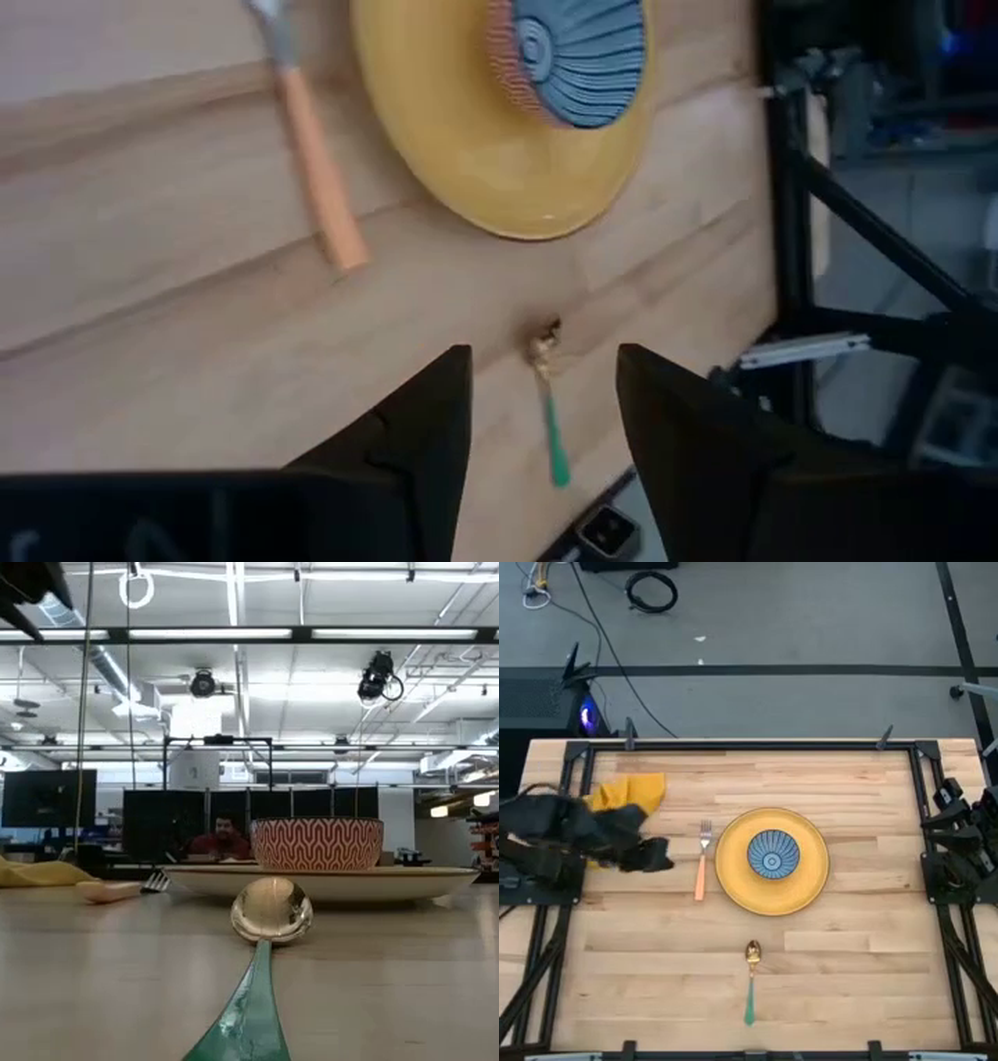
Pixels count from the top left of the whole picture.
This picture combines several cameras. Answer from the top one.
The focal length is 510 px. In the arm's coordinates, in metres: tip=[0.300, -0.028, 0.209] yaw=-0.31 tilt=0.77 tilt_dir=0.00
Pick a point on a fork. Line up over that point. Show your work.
Fork: pixel (317, 185)
Going straight down, the gripper lands at: (250, 282)
Error right in the image ≈ 0.037 m
Error up in the image ≈ 0.053 m
Image right, in the arm's axes = (cos(yaw), sin(yaw)) = (cos(-0.31), sin(-0.31)) = (0.952, -0.305)
Image up, in the arm's axes = (-sin(yaw), cos(yaw)) = (0.305, 0.952)
Move = error right × image right + error up × image up = 0.037 × (0.952, -0.305) + 0.053 × (0.305, 0.952) = (0.051, 0.039) m
Goal = tip + move = (0.300, -0.028) + (0.051, 0.039) = (0.351, 0.011) m
Length of the move = √(0.051² + 0.039²) = 0.064 m
Lined up already (within 0.02 m)? 0.064 ≥ 0.02, so no
